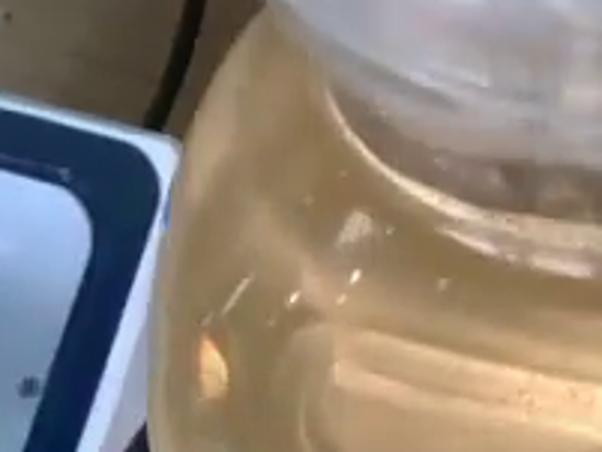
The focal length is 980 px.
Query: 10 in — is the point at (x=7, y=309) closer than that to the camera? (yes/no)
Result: Yes
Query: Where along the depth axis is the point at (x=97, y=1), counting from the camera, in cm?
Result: That's 30.9 cm.
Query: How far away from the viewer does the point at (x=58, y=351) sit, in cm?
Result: Depth: 18.4 cm.
